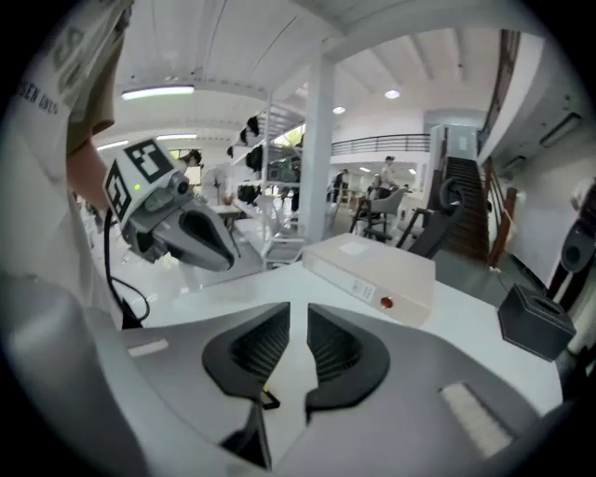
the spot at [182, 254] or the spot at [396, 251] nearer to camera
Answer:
The spot at [182, 254].
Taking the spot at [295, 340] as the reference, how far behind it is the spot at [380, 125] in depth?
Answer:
3.98m.
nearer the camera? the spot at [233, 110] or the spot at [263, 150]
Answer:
The spot at [263, 150].
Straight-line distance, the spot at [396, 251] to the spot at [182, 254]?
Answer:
0.51m.
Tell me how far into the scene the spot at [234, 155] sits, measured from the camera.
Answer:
2.52m.
